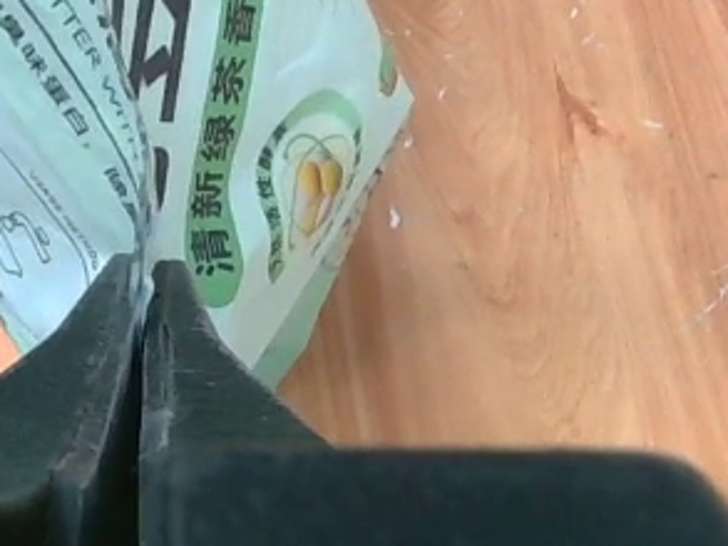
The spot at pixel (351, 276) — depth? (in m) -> 0.31m
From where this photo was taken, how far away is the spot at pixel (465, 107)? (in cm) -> 33cm
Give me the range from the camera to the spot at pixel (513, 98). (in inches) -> 13in
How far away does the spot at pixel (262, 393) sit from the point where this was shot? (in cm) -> 9cm
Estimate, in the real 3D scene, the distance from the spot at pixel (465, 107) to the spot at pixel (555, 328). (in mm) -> 77mm
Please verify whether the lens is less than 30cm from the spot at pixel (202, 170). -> yes
